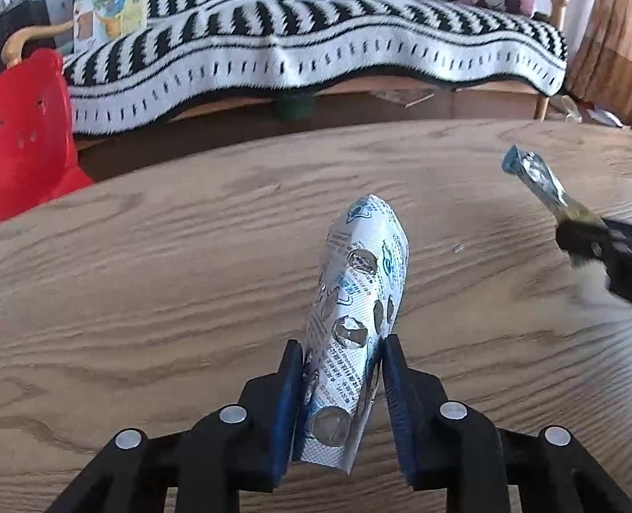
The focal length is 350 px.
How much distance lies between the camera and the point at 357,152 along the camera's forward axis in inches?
10.16

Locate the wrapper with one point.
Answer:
[536,175]

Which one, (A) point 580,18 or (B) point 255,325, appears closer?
(B) point 255,325

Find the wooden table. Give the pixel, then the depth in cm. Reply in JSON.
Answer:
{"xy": [110, 290], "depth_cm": 18.0}

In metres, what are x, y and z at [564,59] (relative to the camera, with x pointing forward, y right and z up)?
(0.750, 0.760, 0.628)

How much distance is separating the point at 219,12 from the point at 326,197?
83.6cm

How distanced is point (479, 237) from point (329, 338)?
0.439 ft

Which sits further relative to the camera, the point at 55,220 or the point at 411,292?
the point at 55,220

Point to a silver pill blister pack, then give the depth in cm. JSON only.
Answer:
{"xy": [357, 312], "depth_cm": 10.9}

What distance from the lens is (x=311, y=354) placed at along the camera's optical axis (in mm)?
106

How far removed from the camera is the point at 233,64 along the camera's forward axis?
0.676 metres

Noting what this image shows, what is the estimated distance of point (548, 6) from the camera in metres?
0.726

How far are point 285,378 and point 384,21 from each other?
0.840m

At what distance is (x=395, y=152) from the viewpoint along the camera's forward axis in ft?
0.845

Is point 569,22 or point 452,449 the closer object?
point 452,449

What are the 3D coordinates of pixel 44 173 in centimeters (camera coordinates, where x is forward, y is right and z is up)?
(60.4, -62.7, 19.2)

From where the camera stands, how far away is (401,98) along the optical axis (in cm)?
140.5

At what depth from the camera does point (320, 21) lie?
2.182 feet

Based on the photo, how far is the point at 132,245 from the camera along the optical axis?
205mm

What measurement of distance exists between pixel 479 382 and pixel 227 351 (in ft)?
0.376

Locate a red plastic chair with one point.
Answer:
(20, 149)

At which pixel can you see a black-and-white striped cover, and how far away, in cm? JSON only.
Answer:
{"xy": [308, 31], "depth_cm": 66.5}
